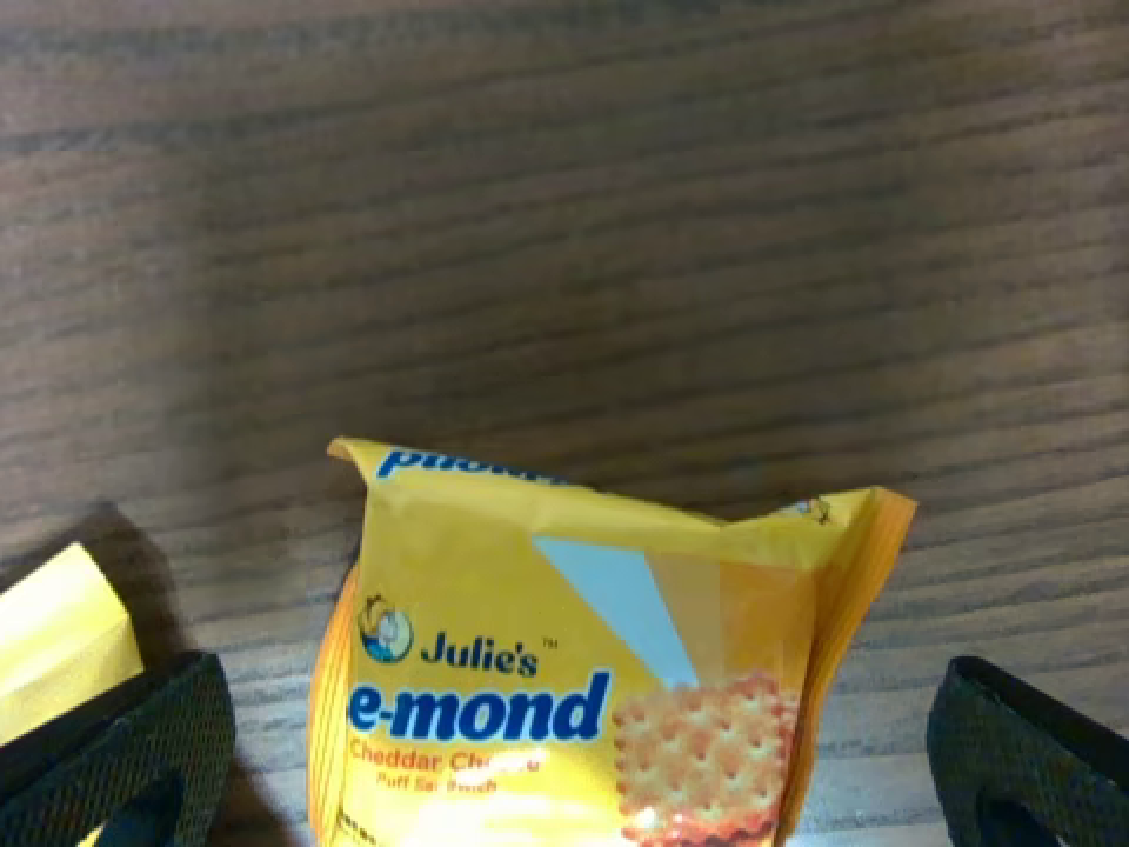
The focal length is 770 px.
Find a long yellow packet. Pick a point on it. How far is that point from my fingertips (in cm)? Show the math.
Where the fingertips would meet: at (567, 694), depth ≈ 9.5 cm
Long yellow packet: at (586, 638), depth ≈ 9.6 cm
Forward = object depth - fingertip depth = 9.6 - 9.5 = 0.1 cm
Right of the fingertips ≈ 0.2 cm
Down from the fingertips ≈ -0.7 cm
Distance = √(forward² + right² + down²) = √(0.1² + 0.2² + (-0.7)²) = 0.7 cm
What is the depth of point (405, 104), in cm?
11.2
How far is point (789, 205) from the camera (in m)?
0.114
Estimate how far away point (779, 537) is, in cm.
9.9
